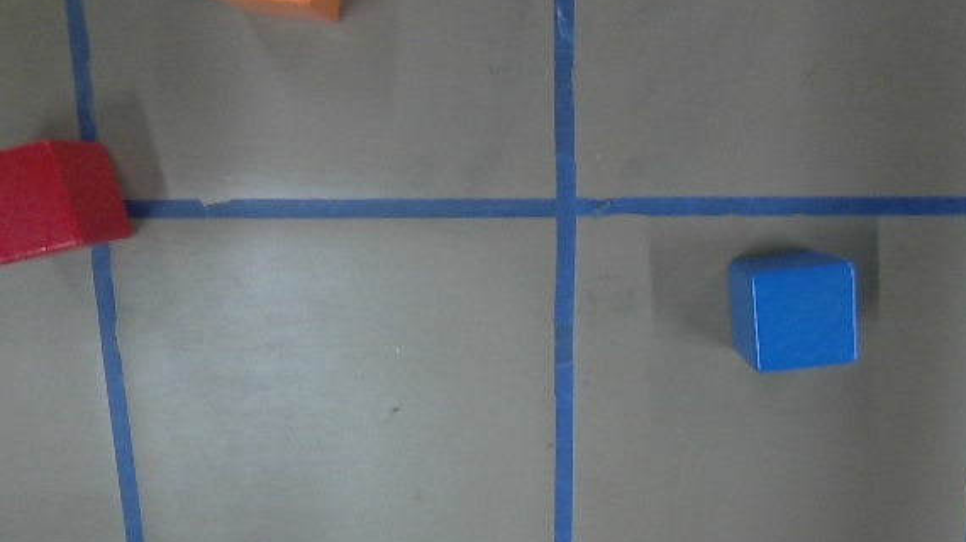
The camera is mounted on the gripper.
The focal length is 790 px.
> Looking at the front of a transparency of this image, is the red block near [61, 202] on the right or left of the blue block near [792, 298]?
left
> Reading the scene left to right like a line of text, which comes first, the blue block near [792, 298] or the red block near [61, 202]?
the red block
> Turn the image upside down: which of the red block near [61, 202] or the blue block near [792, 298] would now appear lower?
the red block
